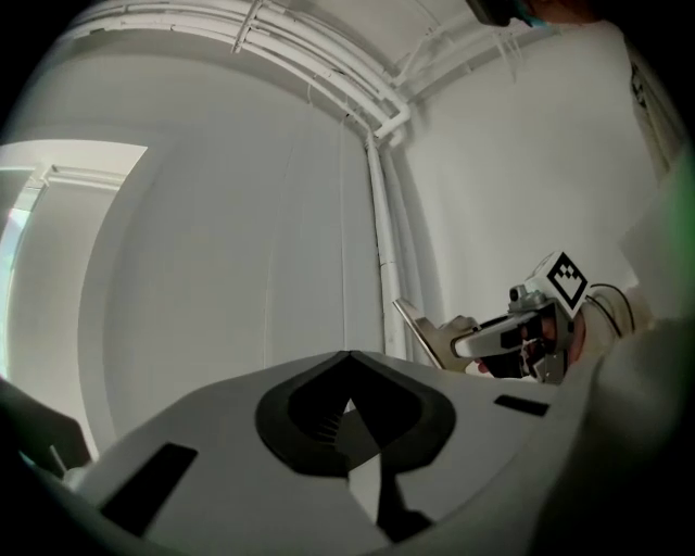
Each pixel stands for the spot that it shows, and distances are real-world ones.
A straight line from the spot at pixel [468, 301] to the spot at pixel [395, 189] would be 91.8 centimetres long.
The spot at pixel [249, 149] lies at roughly 50.5 centimetres from the camera.
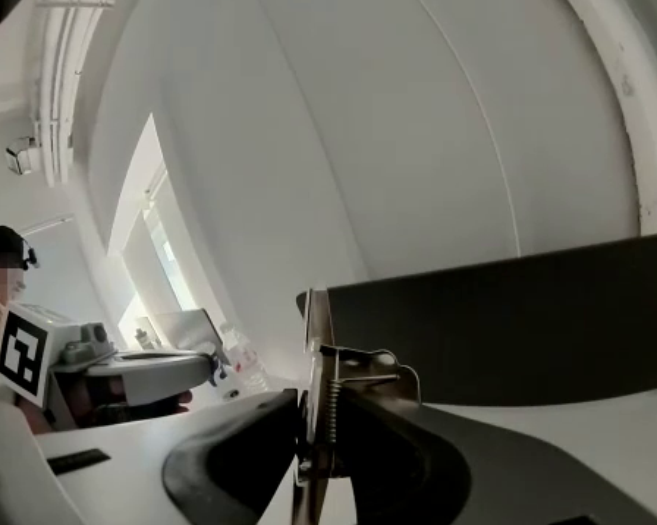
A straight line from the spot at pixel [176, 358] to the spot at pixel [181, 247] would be 114.7 centimetres long.
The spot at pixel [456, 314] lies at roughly 26.4 centimetres from the camera.
